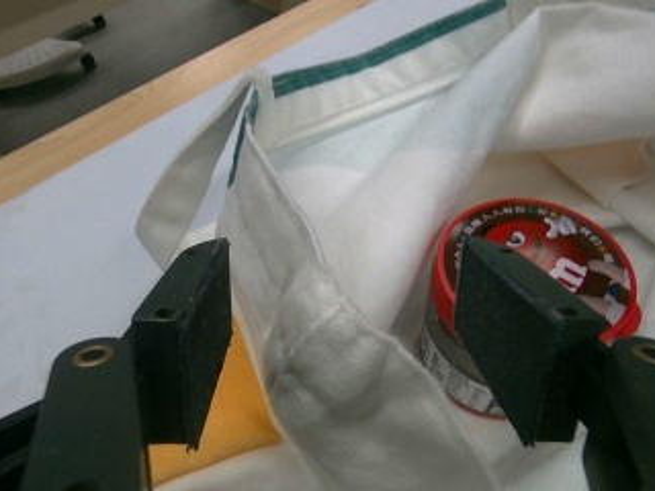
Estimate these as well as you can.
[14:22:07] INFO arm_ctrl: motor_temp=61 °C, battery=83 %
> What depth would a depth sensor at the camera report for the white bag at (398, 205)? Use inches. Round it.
about 7 in
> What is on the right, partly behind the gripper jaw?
It is a round container with a printed lid, apparently M&M's candy.
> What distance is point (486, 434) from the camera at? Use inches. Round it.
about 8 in
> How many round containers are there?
There is one round container.
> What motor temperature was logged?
The logged motor temperature was 61 °C.
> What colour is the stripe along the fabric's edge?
Dark green
